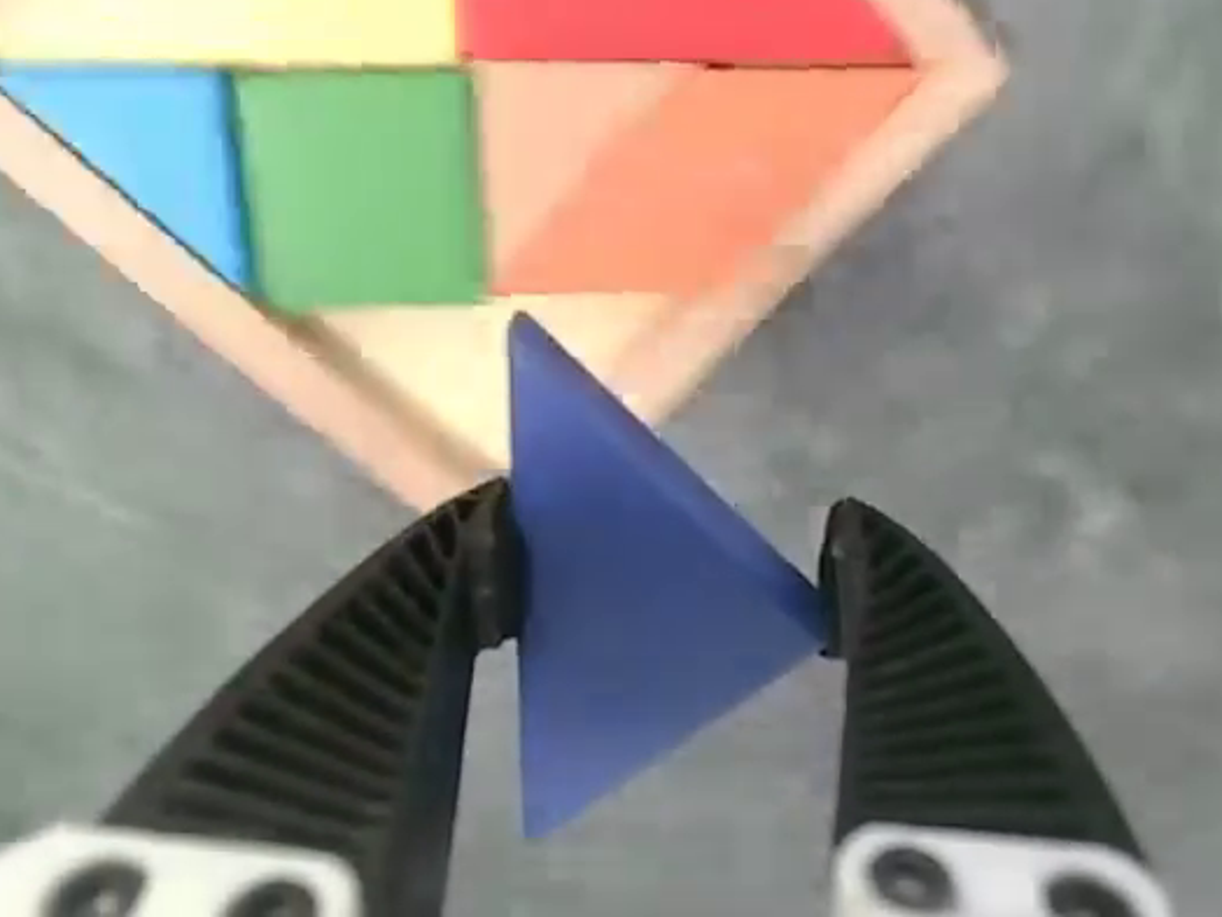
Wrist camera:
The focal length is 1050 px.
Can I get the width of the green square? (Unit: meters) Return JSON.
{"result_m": 0.036}
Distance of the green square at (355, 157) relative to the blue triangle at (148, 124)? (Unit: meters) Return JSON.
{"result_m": 0.031}
